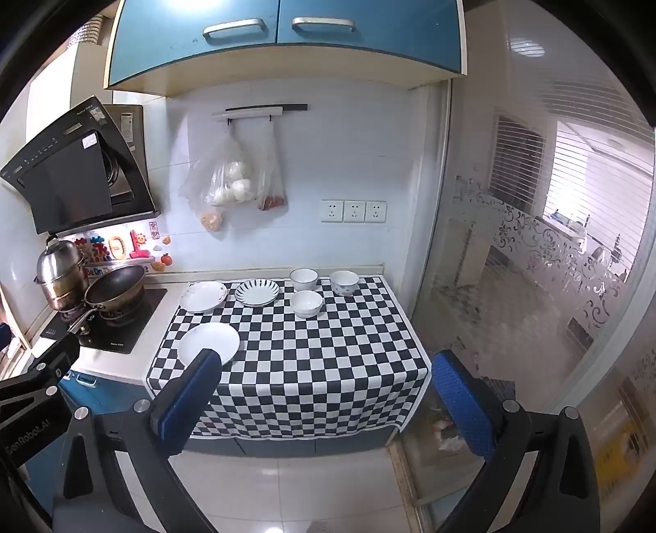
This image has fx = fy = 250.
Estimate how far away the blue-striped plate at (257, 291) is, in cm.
101.7
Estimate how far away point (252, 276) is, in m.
1.056
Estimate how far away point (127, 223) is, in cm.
84.2
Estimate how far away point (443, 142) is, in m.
0.666
